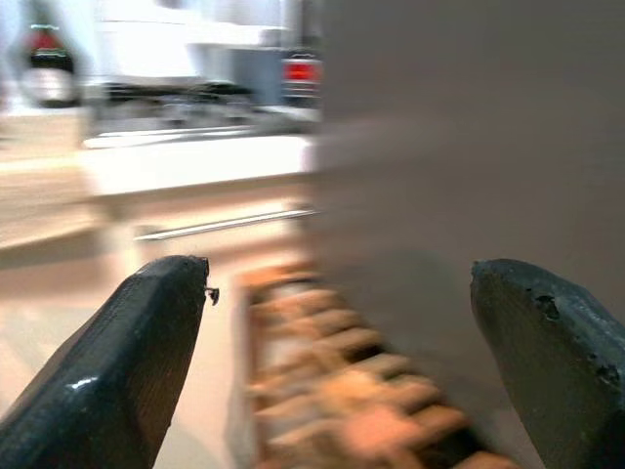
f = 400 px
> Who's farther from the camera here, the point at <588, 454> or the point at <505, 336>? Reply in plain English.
It would be the point at <505, 336>.
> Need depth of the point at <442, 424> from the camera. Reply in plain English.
The camera is 0.298 metres from the point at <442, 424>.
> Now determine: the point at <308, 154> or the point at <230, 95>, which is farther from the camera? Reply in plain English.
The point at <230, 95>, it's more distant.
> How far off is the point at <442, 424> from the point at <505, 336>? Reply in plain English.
Straight line: 0.254 metres.
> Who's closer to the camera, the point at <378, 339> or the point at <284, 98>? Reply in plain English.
The point at <378, 339> sits closer.
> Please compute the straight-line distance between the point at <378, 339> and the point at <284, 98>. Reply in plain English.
approx 0.630 metres
